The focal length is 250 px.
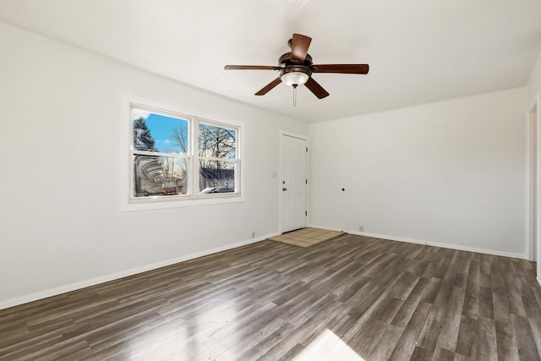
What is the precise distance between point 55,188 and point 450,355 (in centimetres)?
379

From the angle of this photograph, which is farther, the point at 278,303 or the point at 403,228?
the point at 403,228

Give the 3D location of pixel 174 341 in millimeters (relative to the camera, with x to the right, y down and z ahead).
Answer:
(-724, 1211, 1854)

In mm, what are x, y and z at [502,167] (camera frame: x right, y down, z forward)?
(3712, -203, 3934)

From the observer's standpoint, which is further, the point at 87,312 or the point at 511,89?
the point at 511,89

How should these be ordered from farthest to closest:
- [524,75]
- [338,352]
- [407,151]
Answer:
[407,151] → [524,75] → [338,352]

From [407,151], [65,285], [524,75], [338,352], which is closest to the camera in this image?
[338,352]

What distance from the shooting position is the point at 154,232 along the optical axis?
11.0 ft

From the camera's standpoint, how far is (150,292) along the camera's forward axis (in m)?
2.66

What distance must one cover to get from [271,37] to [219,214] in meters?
2.77

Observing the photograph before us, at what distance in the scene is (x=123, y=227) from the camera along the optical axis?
121 inches

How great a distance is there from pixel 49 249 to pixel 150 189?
1215mm

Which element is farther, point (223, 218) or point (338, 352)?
point (223, 218)

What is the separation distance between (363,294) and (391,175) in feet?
10.2

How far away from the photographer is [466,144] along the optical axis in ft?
13.8

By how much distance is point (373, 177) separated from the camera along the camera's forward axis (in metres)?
5.25

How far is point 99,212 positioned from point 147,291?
108cm

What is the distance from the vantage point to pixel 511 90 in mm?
3855

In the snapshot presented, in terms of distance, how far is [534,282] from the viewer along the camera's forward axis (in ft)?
9.40

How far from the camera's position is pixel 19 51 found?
2.39m

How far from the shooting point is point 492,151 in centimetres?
401

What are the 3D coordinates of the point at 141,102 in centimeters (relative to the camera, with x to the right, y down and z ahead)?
(-169, -102, 322)

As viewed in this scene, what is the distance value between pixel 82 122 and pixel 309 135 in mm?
4656
